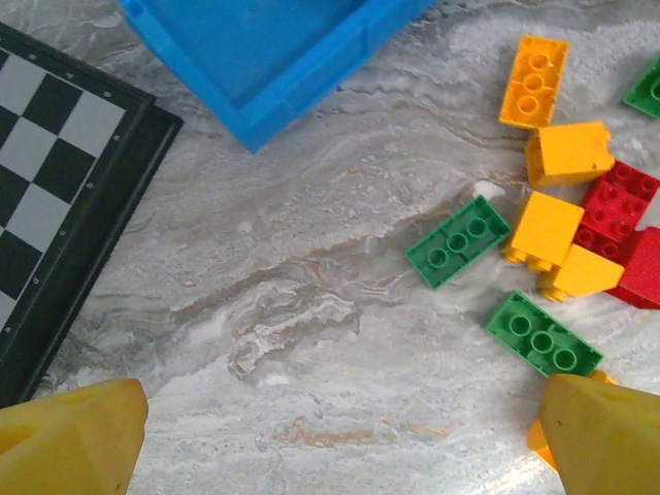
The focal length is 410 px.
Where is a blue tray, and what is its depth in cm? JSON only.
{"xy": [260, 61], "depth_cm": 32.6}
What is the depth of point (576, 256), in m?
0.242
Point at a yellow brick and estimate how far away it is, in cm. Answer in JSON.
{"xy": [541, 239], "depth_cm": 24.6}
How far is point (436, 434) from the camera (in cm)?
27.1
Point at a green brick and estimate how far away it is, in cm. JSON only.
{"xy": [477, 227], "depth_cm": 26.9}
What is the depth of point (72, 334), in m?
0.325
